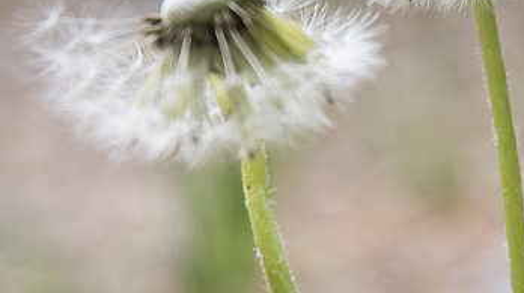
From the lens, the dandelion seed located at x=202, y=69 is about 0.26 m away.
